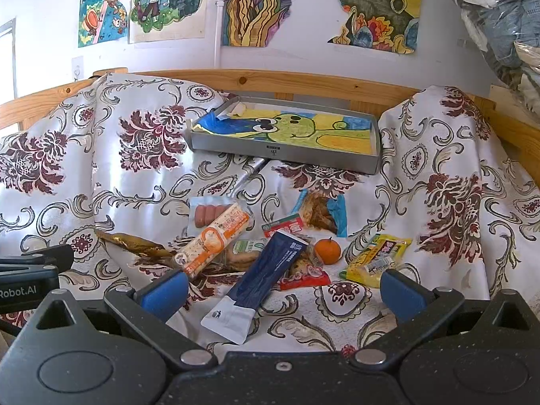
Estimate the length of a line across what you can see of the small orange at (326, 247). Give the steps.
True size: about 3.6 cm
Edge pixels: (321, 239), (336, 261)
Size in the image = sqrt((336 - 321)^2 + (261 - 239)^2) = 27 px
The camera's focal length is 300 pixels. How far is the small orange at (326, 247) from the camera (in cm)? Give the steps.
Distance from the camera = focal length * true size / size in the image = 300 * 3.6 / 27 = 40.0 cm
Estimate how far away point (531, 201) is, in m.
0.343
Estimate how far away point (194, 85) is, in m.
0.659
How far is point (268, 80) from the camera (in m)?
0.709
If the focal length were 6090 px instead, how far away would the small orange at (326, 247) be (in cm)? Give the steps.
Distance from the camera = focal length * true size / size in the image = 6090 * 3.6 / 27 = 812.0 cm
